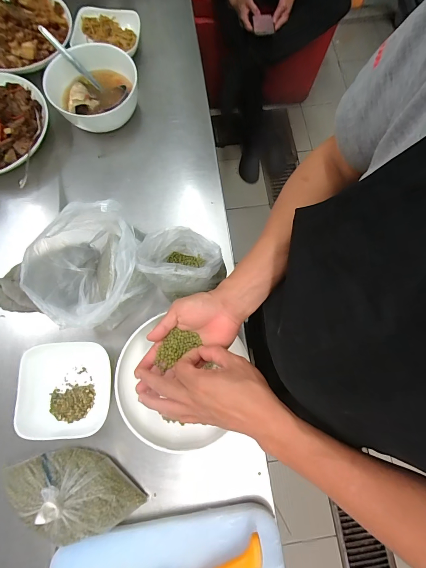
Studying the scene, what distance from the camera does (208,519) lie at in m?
0.45

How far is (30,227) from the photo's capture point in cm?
57.6

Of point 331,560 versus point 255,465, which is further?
point 331,560

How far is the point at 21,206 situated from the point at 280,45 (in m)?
1.02

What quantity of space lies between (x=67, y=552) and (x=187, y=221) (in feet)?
1.90

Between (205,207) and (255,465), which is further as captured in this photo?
(205,207)

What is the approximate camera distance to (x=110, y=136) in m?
0.64

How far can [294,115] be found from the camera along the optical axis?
172.9cm

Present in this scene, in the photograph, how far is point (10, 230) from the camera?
582 millimetres

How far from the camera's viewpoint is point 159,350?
0.40 meters

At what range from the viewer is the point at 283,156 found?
161.1 centimetres

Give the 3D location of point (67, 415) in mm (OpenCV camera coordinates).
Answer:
(-248, 224, 496)

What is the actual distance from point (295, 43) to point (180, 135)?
0.72 metres

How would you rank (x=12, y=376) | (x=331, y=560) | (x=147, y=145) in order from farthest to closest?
(x=331, y=560) → (x=147, y=145) → (x=12, y=376)

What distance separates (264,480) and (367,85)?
0.57 metres

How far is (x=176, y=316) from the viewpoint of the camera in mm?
391

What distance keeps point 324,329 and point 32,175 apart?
25.04 inches

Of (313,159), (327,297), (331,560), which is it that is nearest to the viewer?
(327,297)

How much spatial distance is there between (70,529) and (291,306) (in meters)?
0.45

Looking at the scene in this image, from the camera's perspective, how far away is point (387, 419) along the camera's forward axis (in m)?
0.23

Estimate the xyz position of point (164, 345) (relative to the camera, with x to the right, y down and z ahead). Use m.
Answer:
(-0.067, 0.085, 0.404)

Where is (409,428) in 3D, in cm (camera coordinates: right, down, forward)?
(14.4, 10.6, 21.1)

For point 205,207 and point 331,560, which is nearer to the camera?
point 205,207
